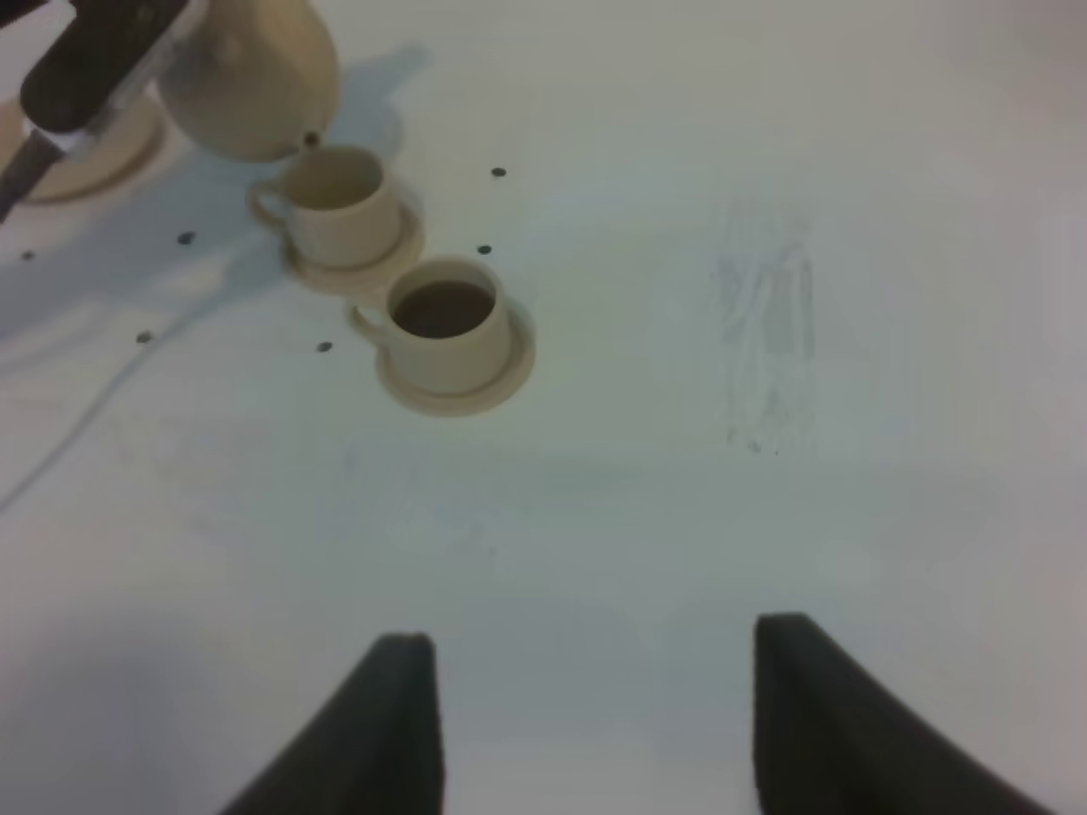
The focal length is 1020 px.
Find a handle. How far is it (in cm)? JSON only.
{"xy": [255, 191], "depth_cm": 58.5}
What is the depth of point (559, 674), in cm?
39.4
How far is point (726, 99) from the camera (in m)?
0.626
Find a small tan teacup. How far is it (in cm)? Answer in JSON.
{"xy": [342, 219], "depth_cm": 51.0}
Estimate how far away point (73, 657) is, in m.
0.414
